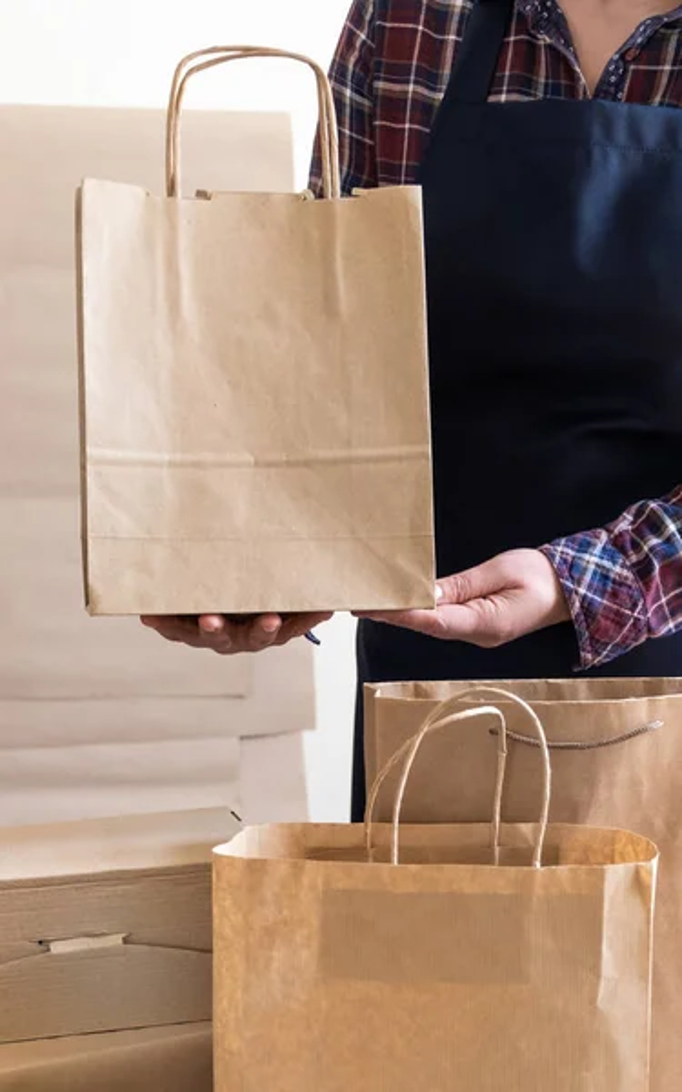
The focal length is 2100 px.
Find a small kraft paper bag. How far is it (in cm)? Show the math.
Position in the image: (251, 390)
Endpoints: (230, 46), (268, 608)
Apparent size = √((268 − 230)² + (608 − 46)²) = 563 px
Actual size ≈ 31.5 cm
Depth = focal length × actual size ÷ apparent size = 2100 × 31.5 ÷ 563 = 117.5 cm
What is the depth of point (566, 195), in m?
1.37
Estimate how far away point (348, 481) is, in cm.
117.7
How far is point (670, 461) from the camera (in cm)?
138.1
